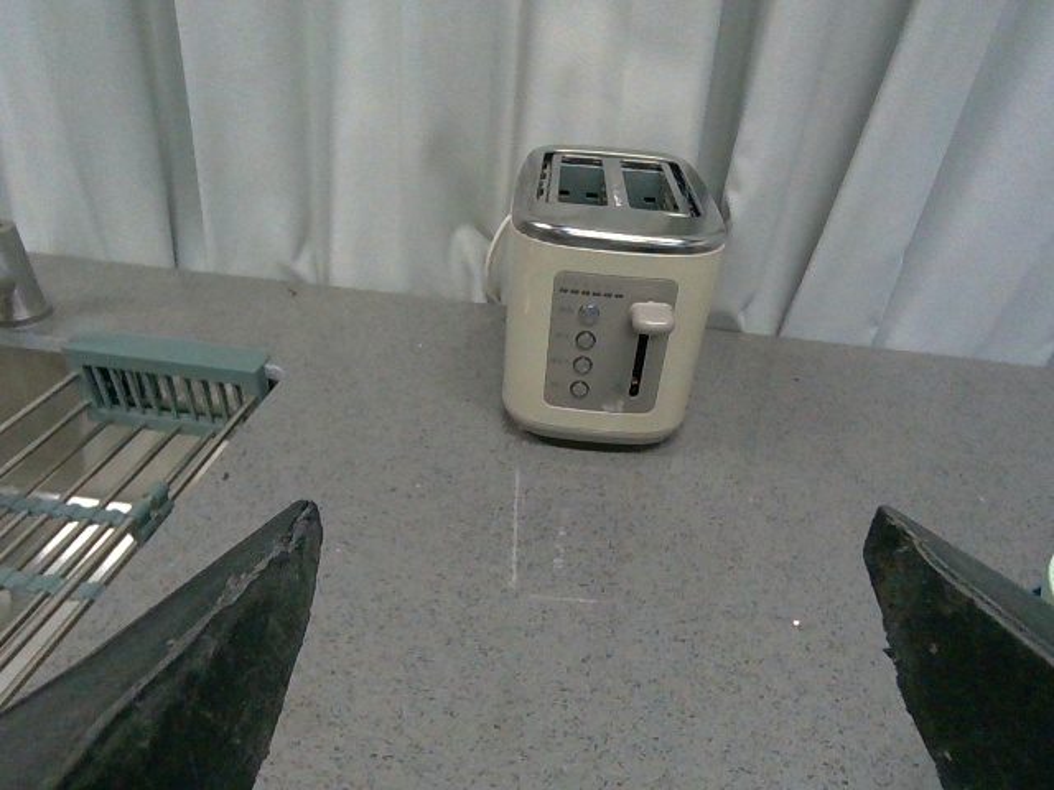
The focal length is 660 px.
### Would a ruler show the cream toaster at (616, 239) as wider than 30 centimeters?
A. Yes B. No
B. No

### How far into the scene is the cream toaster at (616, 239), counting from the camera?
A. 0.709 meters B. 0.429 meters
B. 0.429 meters

